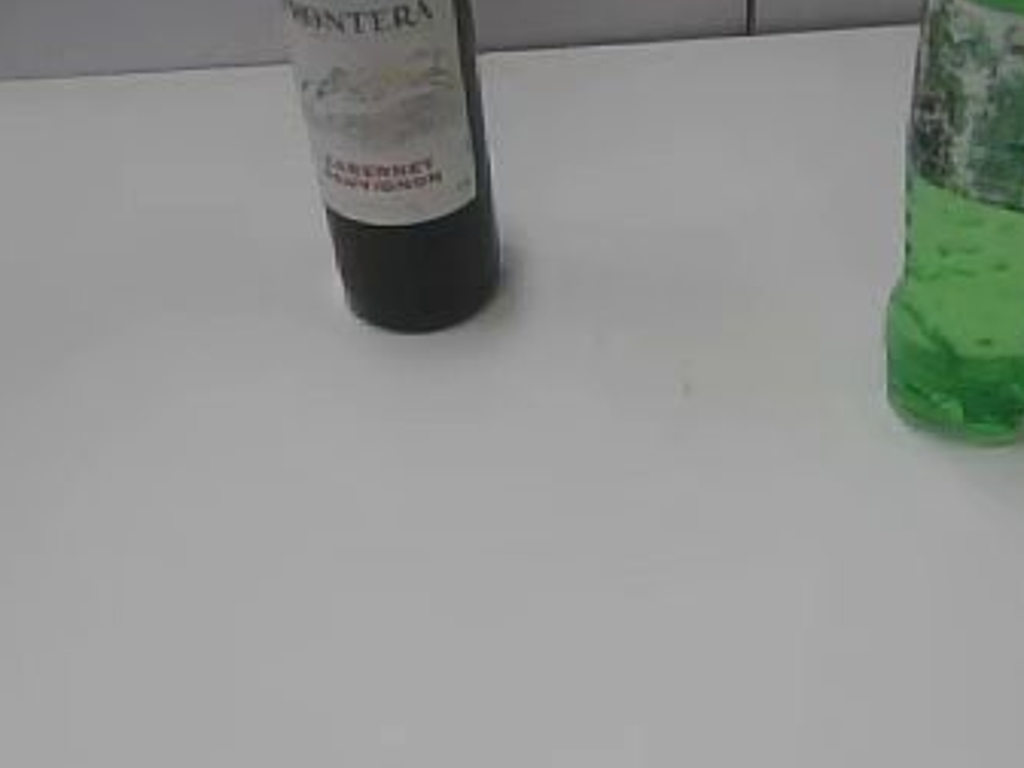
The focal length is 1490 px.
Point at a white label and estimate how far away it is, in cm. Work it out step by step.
Pixel: (385, 89)
Opposite edges: (303, 108), (463, 87)
Apparent size = √((463 − 303)² + (108 − 87)²) = 161 px
Physical size ≈ 5.5 cm
Distance from the camera = focal length × physical size / apparent size = 1490 × 5.5 / 161 = 50.9 cm
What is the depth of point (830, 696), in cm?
43.8
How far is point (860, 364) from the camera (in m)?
0.54
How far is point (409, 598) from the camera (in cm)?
46.6
